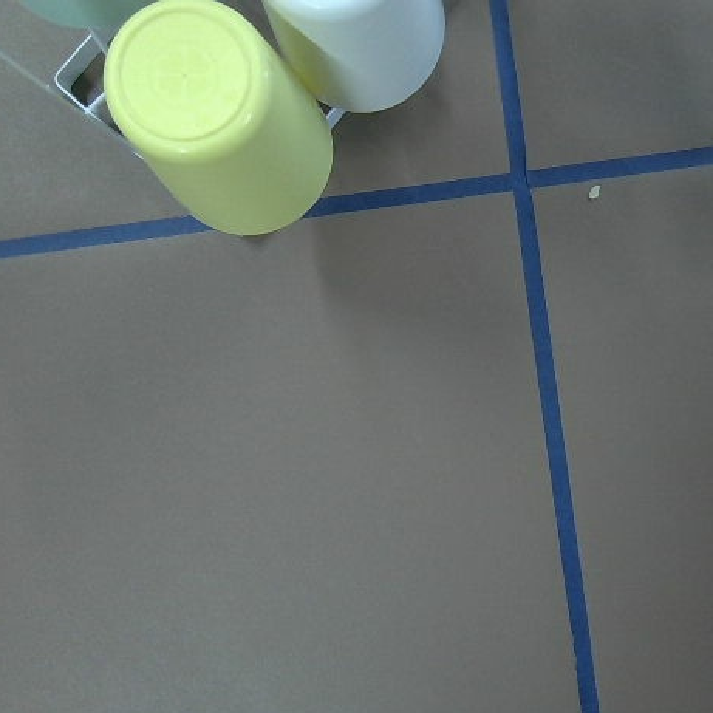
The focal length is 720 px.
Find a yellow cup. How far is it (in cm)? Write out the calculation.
Location: (203, 99)
Edge pixels: (152, 170), (282, 62)
Span in the image = √((282 − 152)² + (170 − 62)²) = 169 px
True span ≈ 5.9 cm
Depth = focal length × true span ÷ span in the image = 720 × 5.9 ÷ 169 = 25.1 cm
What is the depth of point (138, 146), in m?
0.242
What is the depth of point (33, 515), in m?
0.394
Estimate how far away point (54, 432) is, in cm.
39.4
